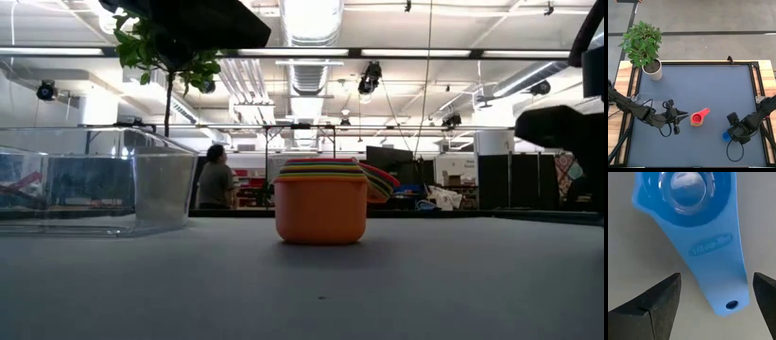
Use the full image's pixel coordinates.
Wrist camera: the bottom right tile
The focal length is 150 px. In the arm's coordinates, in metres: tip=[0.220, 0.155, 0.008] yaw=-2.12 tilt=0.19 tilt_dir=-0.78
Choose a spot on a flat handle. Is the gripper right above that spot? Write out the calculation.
Flat handle: pixel (718, 279)
Where the gripper would land: (721, 282)
Gap right in the image ~ -0.003 m
Gap up in the image ~ 0.004 m
Image right, in the arm's axes = (cos(yaw), sin(yaw)) = (cos(-2.12), sin(-2.12)) = (-0.522, -0.853)
Image up, in the arm's axes = (-sin(yaw), cos(yaw)) = (0.853, -0.522)
Move = gap right * image right + gap up * image up = -0.003 * (-0.522, -0.853) + 0.004 * (0.853, -0.522) = (0.005, 0.000) m
Goal = tip + move = (0.220, 0.155) + (0.005, 0.000) = (0.225, 0.155) m
Length of the move = sqrt(0.005**2 + 0.000**2) = 0.005 m
Lined up (within 0.02 m)? 0.005 < 0.02, so yes
